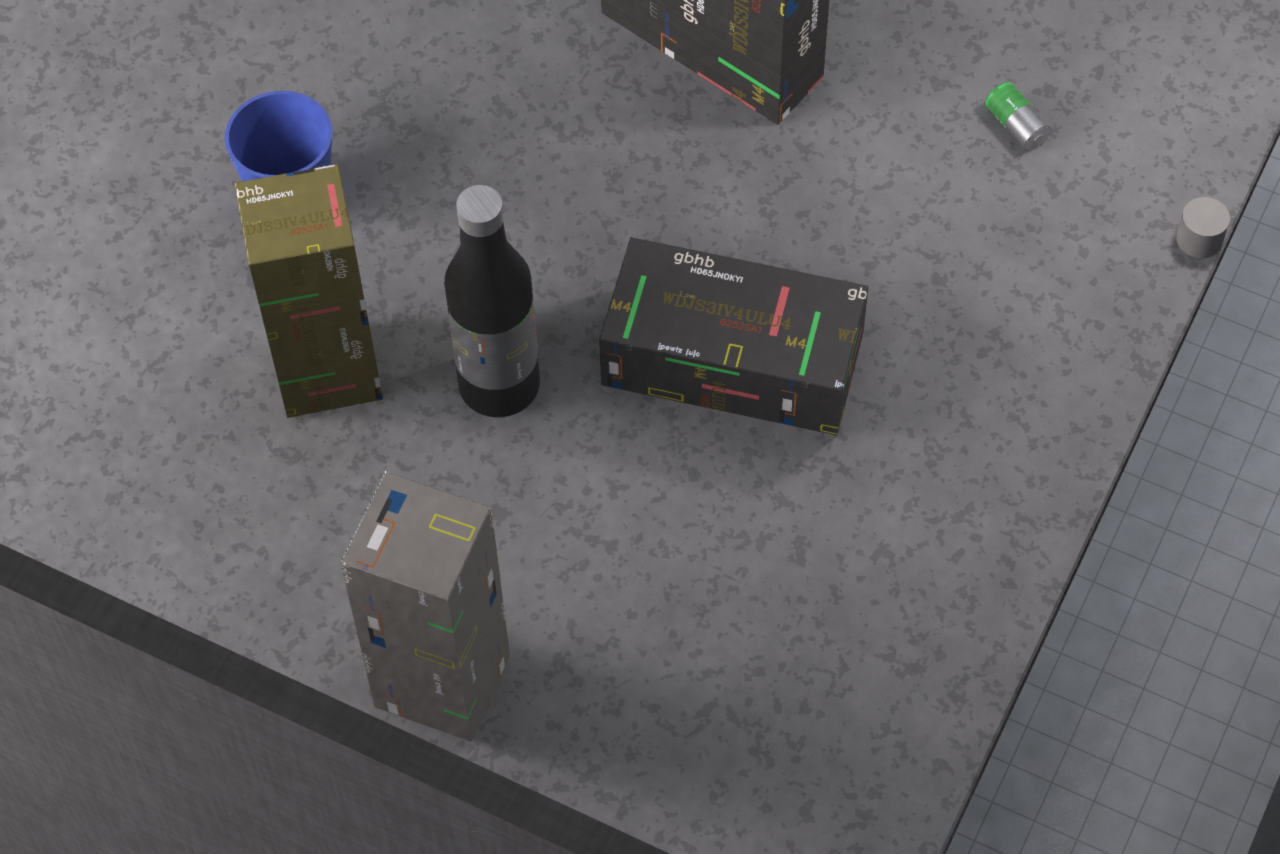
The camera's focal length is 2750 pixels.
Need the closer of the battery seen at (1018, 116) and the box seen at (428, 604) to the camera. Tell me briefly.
The closer one is the box.

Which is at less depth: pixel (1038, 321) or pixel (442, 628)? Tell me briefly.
Pixel (442, 628), by the look of it.

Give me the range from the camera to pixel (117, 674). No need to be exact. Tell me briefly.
Depth: 143 centimetres.

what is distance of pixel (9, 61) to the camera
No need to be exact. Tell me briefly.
216 centimetres from the camera.

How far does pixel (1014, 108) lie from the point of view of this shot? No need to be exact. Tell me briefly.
It's 210 centimetres away.

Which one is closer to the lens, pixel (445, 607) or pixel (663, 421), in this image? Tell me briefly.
Pixel (445, 607), by the look of it.

